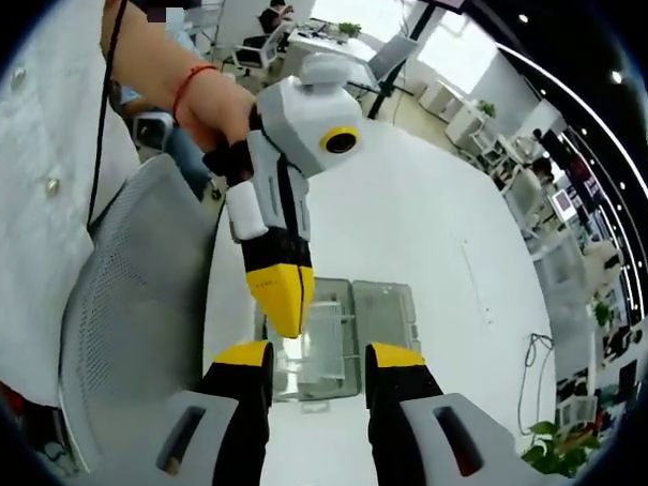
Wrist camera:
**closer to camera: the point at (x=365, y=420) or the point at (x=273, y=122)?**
the point at (x=273, y=122)

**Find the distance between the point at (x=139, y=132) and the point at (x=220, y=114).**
115.8 cm

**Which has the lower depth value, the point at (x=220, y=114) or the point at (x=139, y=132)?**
the point at (x=220, y=114)

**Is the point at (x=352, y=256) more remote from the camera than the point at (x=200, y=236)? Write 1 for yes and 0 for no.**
1

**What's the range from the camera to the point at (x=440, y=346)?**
35.1 cm

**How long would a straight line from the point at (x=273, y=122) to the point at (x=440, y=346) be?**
43.0 cm

